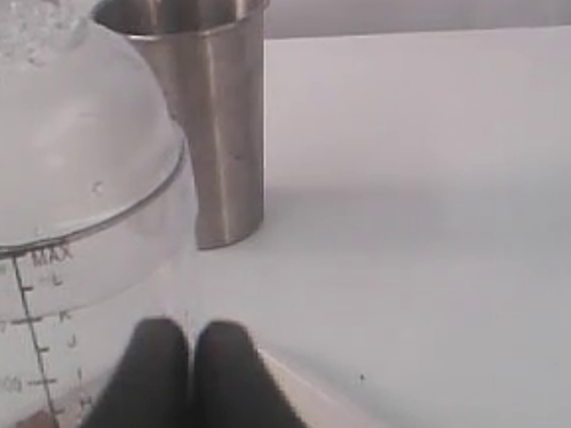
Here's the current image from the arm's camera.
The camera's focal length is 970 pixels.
Q1. Say the depth of the point at (484, 399).
A1. 15.6 inches

Q2. Between the point at (189, 357) and the point at (284, 280), how much farther out is the latter?
A2. 14.5 inches

Q3. From where this photo was taken, how far away is the point at (466, 117)?
A3. 24.2 inches

Q4. depth from camera for the point at (328, 143)
A4. 23.6 inches

Q5. Not the pixel distance, the real one: how far is the point at (484, 399) from the point at (466, 117)?
A5. 10.1 inches

